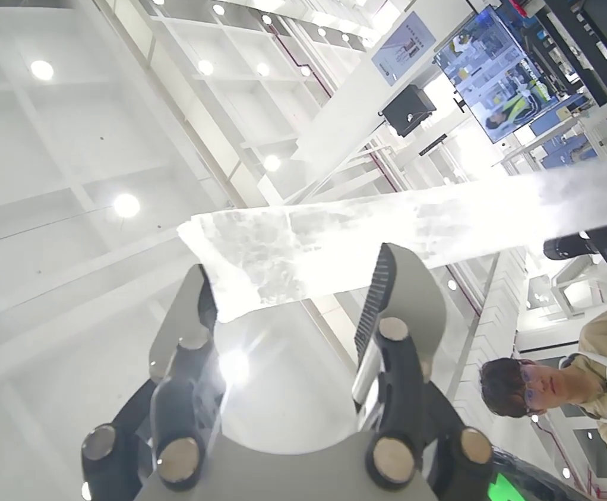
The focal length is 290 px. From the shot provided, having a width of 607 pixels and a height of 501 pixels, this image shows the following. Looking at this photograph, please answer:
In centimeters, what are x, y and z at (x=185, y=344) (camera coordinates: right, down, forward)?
(-3.5, 2.9, 8.4)

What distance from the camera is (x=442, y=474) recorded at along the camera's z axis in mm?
63

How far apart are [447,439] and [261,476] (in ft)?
0.148

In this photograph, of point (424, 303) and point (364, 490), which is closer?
point (364, 490)

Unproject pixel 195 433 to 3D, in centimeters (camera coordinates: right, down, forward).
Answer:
(-2.4, 4.0, 6.1)

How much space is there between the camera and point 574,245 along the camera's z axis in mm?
1502

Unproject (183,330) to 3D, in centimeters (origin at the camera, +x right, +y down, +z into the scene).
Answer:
(-3.9, 2.6, 9.0)

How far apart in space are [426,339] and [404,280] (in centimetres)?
1.9

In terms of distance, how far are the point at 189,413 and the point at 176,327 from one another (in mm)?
33

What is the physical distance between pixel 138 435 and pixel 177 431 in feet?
0.046

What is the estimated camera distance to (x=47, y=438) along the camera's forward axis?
216.8cm

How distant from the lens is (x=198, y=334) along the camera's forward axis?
0.285 ft

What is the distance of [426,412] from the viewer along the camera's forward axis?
0.071 m

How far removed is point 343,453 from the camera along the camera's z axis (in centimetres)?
6.0

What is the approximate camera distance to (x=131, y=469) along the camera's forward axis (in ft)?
0.206

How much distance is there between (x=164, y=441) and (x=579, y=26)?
3.024ft

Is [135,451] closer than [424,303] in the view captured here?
Yes

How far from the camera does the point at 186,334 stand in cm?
8.8

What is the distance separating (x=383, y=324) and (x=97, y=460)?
0.079 meters

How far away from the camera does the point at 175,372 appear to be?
0.250ft
